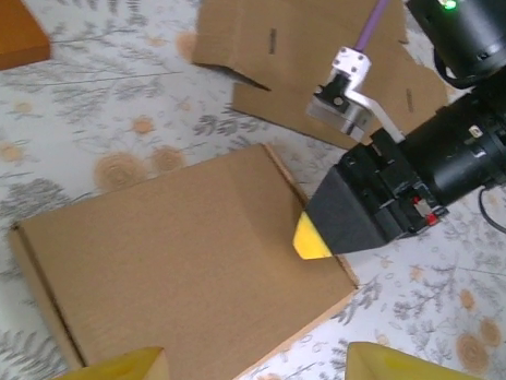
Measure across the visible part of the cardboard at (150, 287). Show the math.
True size ~ 19.8 cm
Edge pixels: (60, 345), (299, 192)
Apparent size = sqrt((299 - 60)**2 + (345 - 192)**2) = 284 px
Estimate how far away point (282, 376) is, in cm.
31.4
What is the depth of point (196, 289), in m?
0.27
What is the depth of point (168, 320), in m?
0.25
